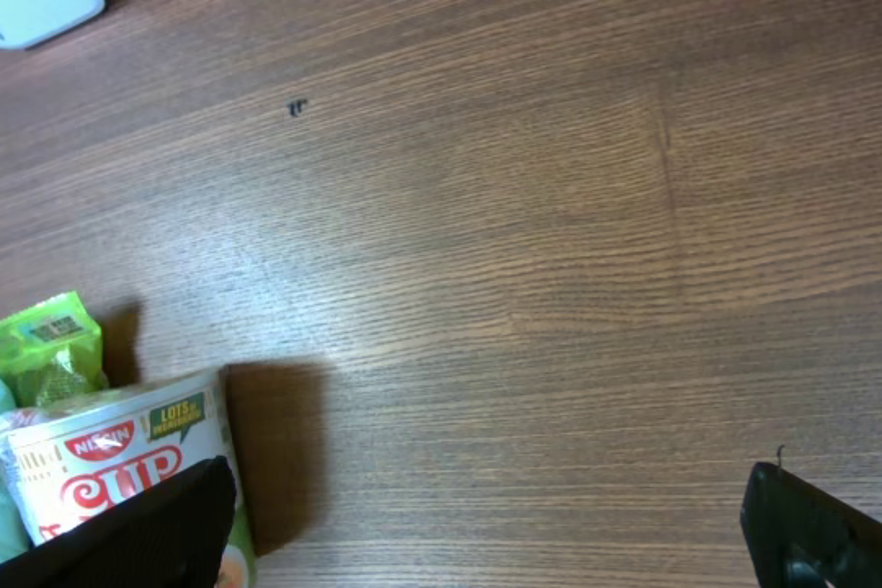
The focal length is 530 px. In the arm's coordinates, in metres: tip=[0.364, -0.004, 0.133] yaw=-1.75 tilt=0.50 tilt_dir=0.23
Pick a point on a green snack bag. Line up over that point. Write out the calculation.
Green snack bag: at (41, 345)
Spot straight below the gripper: (560, 380)
Gap right in the image ~ -0.276 m
Gap up in the image ~ 0.010 m
Image right, in the arm's axes = (cos(yaw), sin(yaw)) = (cos(-1.75), sin(-1.75)) = (-0.178, -0.984)
Image up, in the arm's axes = (-sin(yaw), cos(yaw)) = (0.984, -0.178)
Move = gap right * image right + gap up * image up = -0.276 * (-0.178, -0.984) + 0.010 * (0.984, -0.178) = (0.059, 0.270) m
Target = tip + move = (0.364, -0.004) + (0.059, 0.270) = (0.423, 0.266) m
Length of the move = sqrt(0.059**2 + 0.270**2) = 0.276 m
Lined up already (within 0.02 m)? 0.276 >= 0.02, so no
